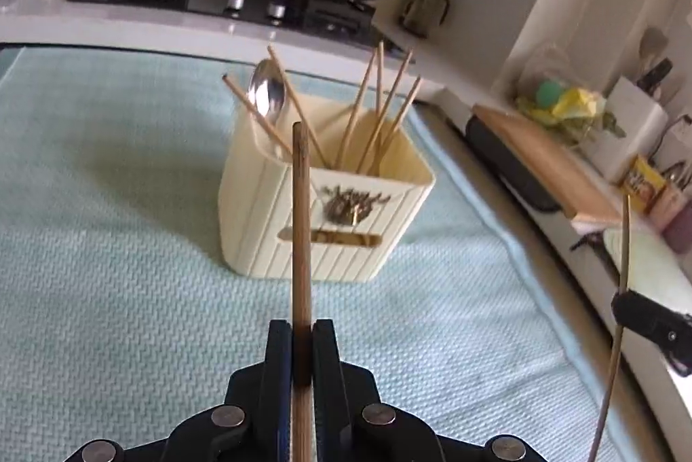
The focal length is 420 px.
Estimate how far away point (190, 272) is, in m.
0.354
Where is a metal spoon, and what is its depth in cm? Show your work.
Location: (264, 90)
Edges: (256, 65), (277, 119)
Size in the image = √((277 − 256)² + (119 − 65)²) = 58 px
Physical size ≈ 5.3 cm
Distance from the camera = focal length × physical size / size in the image = 420 × 5.3 / 58 = 38.4 cm
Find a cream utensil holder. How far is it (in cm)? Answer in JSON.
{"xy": [362, 215], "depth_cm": 33.5}
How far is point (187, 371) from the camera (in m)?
0.286
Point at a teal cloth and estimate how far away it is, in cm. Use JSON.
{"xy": [46, 298], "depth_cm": 28.6}
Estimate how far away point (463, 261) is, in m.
0.485
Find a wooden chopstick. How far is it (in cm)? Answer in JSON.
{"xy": [275, 136], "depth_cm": 36.9}
